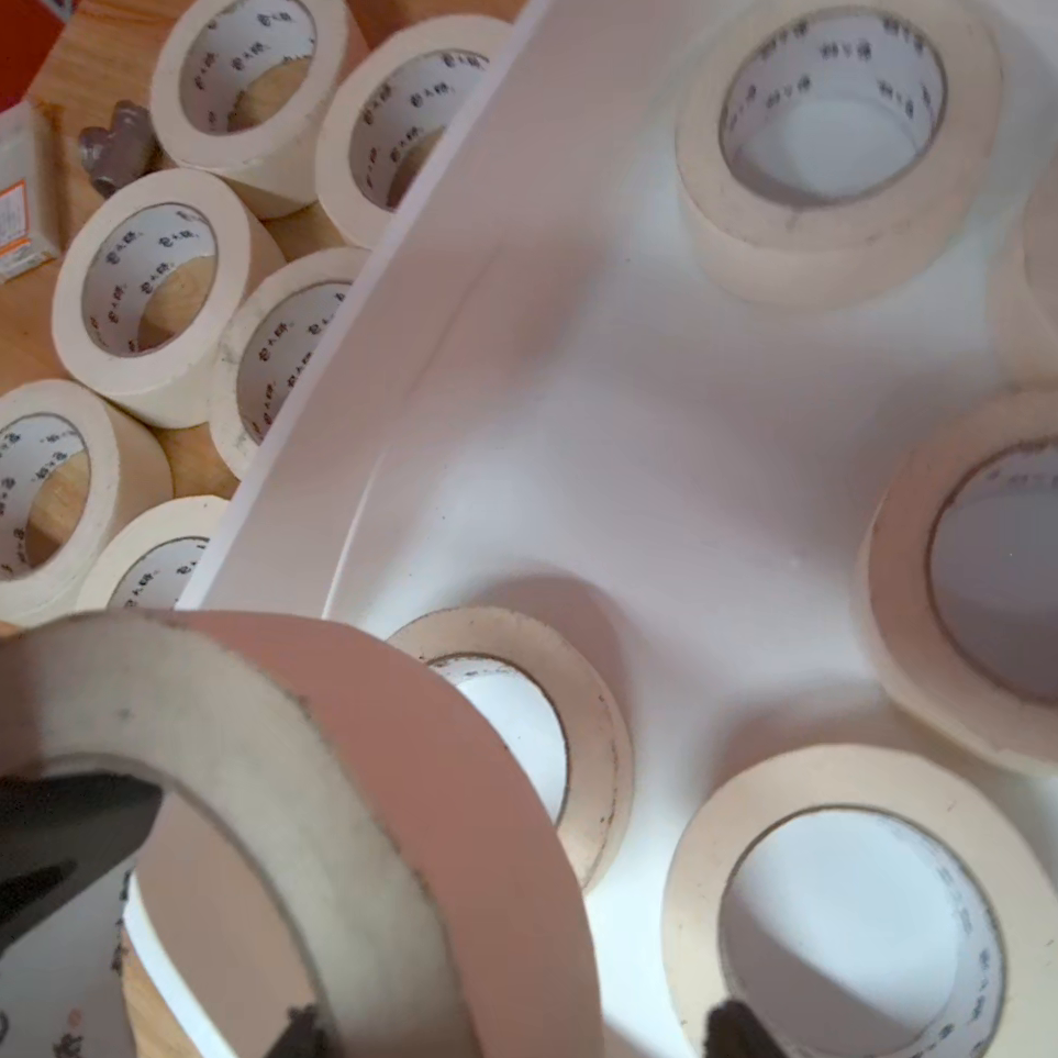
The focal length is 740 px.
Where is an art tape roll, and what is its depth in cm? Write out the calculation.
Pixel: (173, 218)
Edge pixels: (106, 397), (214, 176)
Apparent size = sqrt((214 - 106)^2 + (397 - 176)^2) = 246 px
True size ≈ 11.5 cm
Depth = focal length * true size / apparent size = 740 * 11.5 / 246 = 34.6 cm
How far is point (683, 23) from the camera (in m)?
0.331
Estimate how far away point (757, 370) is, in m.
0.306
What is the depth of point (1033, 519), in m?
0.267
